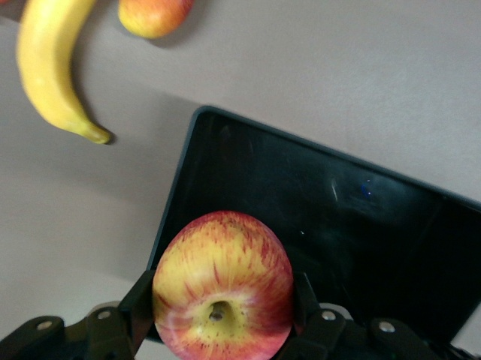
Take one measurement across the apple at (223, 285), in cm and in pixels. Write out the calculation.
Real span ≈ 6.6 cm
Endpoints: (152, 285), (292, 285)
Apparent span = 292 - 152 = 140 px
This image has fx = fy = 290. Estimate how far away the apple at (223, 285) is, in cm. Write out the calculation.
Distance from the camera = focal length · real span / apparent span = 290 · 6.6 / 140 = 13.7 cm
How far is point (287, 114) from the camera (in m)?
0.33
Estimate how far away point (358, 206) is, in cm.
36.2
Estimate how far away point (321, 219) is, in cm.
36.7
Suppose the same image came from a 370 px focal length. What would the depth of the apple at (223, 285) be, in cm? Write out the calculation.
Distance from the camera = focal length · real span / apparent span = 370 · 6.6 / 140 = 17.4 cm
